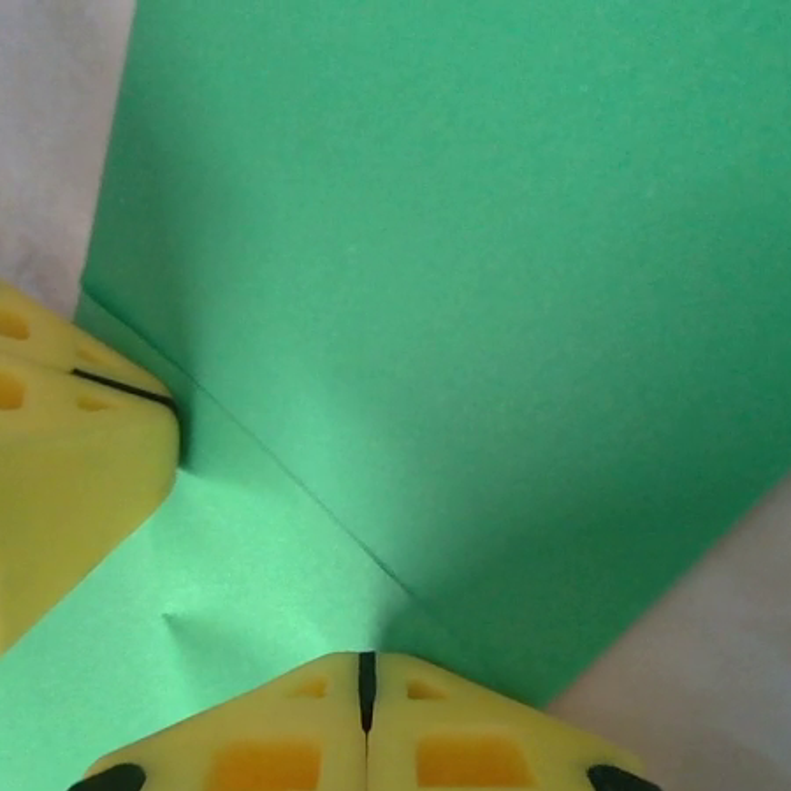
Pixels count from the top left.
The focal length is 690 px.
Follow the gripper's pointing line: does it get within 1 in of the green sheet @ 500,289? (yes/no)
No
